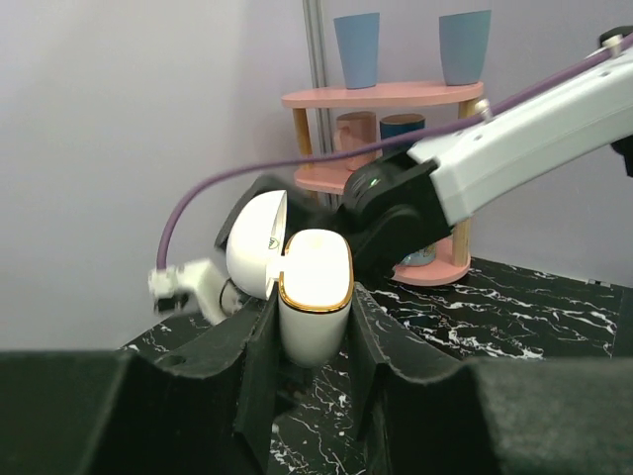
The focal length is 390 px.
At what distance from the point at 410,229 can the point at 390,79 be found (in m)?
0.688

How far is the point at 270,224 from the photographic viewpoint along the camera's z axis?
0.404ft

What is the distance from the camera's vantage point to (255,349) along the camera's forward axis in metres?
0.083

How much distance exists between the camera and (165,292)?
31.1 cm

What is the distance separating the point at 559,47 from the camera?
0.650 meters

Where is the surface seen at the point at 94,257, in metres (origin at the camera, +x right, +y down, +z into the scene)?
(-0.375, 0.028, 0.643)

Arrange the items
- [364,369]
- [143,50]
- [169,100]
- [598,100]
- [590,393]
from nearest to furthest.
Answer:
1. [590,393]
2. [364,369]
3. [598,100]
4. [143,50]
5. [169,100]

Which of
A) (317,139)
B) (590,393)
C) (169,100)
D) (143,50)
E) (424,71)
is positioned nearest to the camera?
(590,393)

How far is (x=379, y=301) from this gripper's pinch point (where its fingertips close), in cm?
61.1

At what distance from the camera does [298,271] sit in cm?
12.0

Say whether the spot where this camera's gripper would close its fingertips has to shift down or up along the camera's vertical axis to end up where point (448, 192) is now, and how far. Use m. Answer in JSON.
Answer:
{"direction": "up", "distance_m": 0.054}

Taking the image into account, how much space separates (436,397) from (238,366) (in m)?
0.039

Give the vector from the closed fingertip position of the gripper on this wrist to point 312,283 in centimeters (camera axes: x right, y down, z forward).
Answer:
(0.0, -0.7, -3.3)

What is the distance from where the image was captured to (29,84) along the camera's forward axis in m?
0.525

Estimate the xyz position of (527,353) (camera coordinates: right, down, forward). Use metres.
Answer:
(0.318, 0.171, 0.580)

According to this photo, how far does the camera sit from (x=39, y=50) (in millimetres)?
525

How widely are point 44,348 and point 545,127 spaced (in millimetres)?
735

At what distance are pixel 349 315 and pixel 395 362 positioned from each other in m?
0.043

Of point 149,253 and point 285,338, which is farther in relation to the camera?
point 149,253

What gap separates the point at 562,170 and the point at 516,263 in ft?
0.667

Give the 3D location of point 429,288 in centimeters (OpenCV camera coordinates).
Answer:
(22.0, 9.3, 75.7)

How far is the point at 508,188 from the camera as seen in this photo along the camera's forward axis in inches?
11.09

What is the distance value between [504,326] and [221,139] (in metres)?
0.638

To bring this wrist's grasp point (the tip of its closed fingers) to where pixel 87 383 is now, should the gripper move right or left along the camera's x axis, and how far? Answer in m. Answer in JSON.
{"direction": "left", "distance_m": 0.018}

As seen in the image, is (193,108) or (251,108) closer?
(193,108)

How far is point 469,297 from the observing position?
71.7 centimetres
